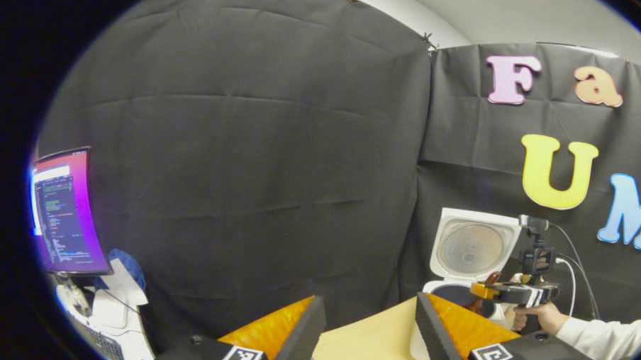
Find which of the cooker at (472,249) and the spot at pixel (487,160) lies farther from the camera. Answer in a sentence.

Between the cooker at (472,249) and the spot at pixel (487,160), the greater distance from the camera belongs to the spot at pixel (487,160).

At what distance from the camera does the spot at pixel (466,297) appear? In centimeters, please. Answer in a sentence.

The depth of the spot at pixel (466,297) is 52.0 cm.

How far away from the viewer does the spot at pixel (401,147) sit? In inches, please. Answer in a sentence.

The z-distance from the camera to the spot at pixel (401,147) is 41.5 in.

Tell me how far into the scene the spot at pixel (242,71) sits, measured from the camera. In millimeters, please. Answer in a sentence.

The spot at pixel (242,71) has a depth from the camera of 662 mm.

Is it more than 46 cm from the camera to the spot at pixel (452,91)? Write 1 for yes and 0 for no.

1

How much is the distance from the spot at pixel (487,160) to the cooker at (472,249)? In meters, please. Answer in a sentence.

The distance from the spot at pixel (487,160) to the cooker at (472,249) is 0.558 m.

